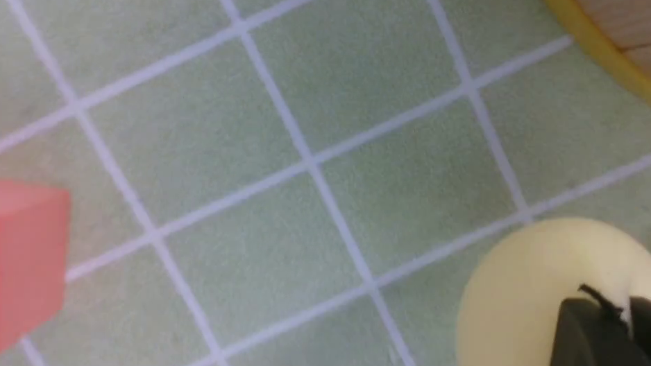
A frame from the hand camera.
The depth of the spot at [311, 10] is 0.181 m.
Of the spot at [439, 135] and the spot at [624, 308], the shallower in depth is the spot at [624, 308].
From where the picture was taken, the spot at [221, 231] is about 0.193 m away.
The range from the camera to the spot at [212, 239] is 0.193 m.
